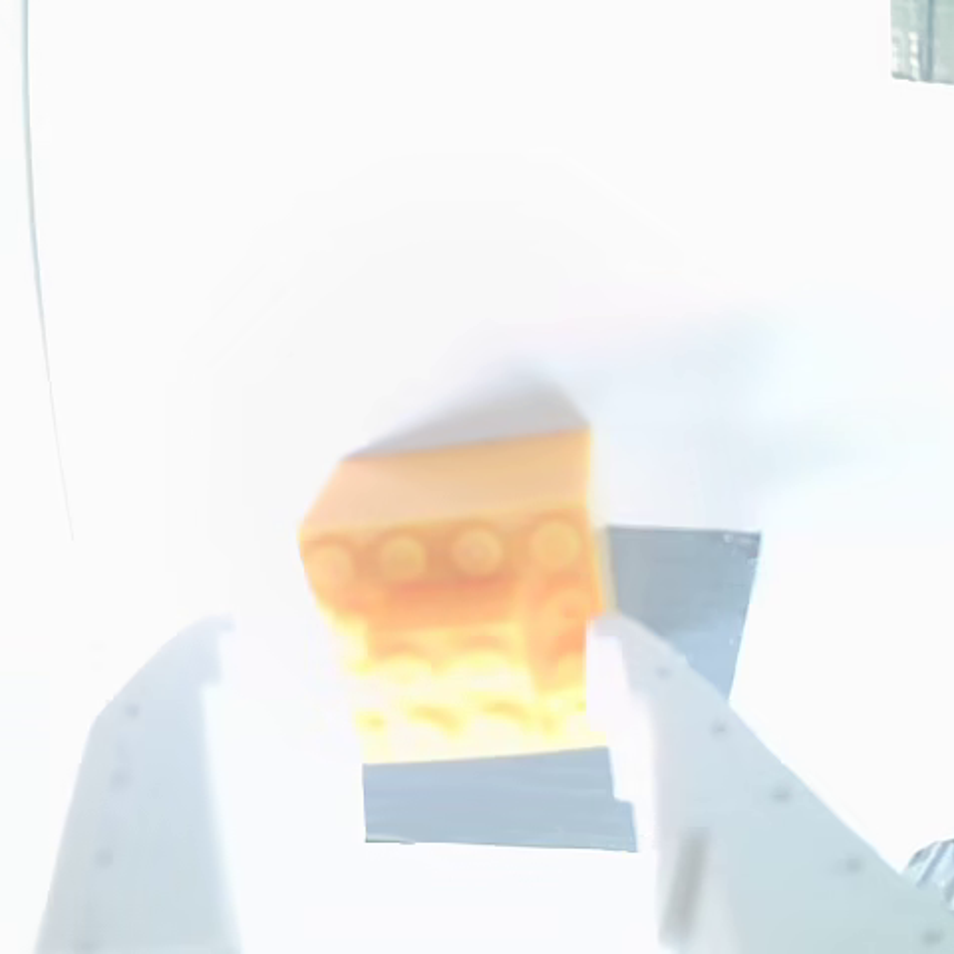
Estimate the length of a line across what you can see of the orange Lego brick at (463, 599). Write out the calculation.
Actual span ≈ 2.9 cm
Opposite edges: (325, 613), (604, 586)
Span in pixels = sqrt((604 - 325)^2 + (613 - 586)^2) = 280 px
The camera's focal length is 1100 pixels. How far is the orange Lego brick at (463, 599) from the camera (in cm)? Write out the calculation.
Depth = focal length * actual span / span in pixels = 1100 * 2.9 / 280 = 11.4 cm
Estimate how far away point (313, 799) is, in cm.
15.8
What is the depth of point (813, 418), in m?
0.127
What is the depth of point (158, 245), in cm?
12.6
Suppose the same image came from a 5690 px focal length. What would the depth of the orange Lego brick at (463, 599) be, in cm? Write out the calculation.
Depth = focal length * actual span / span in pixels = 5690 * 2.9 / 280 = 58.9 cm
